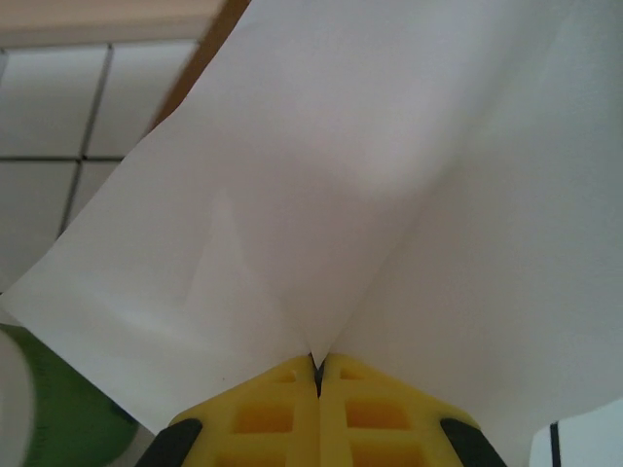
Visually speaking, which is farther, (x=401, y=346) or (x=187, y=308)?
(x=401, y=346)

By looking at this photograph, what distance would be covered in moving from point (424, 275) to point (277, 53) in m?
0.12

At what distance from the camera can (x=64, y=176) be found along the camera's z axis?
27.2 cm

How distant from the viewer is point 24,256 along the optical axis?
259 millimetres

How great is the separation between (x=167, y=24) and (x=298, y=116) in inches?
8.28

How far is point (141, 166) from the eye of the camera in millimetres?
156

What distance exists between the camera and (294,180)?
15.9 cm

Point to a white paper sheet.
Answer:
(370,175)

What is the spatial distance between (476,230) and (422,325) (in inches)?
2.11

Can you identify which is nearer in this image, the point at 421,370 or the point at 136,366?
the point at 136,366

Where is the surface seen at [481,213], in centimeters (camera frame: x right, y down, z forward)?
(8.3, -1.2, 18.6)

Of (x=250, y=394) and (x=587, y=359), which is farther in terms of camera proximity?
(x=587, y=359)

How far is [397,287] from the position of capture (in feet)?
0.57

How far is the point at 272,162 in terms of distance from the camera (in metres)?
0.16

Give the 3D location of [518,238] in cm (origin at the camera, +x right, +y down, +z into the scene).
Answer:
(10.0, 0.1, 18.4)

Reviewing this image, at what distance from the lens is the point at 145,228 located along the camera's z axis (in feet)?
0.49

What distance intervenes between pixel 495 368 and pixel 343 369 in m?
0.13

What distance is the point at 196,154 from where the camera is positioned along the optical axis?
6.23 inches
